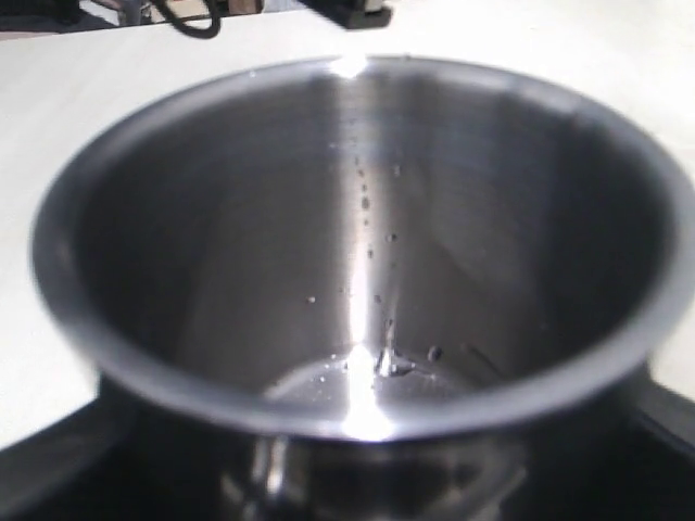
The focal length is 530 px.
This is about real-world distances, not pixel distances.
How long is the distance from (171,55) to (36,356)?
311 mm

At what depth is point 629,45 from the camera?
0.370m

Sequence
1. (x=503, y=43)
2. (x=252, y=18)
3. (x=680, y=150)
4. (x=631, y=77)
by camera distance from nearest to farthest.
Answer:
(x=680, y=150) → (x=631, y=77) → (x=503, y=43) → (x=252, y=18)

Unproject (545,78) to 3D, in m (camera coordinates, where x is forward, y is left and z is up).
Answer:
(0.337, -0.125, 0.100)

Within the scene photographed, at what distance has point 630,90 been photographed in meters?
0.313

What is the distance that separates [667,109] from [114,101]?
13.26 inches

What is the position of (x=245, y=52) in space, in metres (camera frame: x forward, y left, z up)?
(0.425, 0.079, 0.147)

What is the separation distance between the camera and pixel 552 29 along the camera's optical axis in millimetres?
409

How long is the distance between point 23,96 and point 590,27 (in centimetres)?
41.6

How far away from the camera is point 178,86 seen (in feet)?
1.240

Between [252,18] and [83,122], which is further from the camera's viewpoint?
[252,18]

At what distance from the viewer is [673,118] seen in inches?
11.07

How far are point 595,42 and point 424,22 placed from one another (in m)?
0.137

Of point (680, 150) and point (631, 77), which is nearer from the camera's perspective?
point (680, 150)

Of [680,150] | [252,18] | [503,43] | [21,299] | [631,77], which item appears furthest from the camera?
[252,18]

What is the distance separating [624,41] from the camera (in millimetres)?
377

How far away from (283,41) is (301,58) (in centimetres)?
4.7

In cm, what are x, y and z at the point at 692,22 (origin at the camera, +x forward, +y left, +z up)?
(40.0, -25.7, 16.1)

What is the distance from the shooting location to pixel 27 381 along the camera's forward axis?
0.579ft

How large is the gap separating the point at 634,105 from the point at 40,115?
0.362 meters

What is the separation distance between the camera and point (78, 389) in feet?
0.565

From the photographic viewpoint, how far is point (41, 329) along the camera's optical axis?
0.195 m

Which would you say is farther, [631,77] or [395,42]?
[395,42]
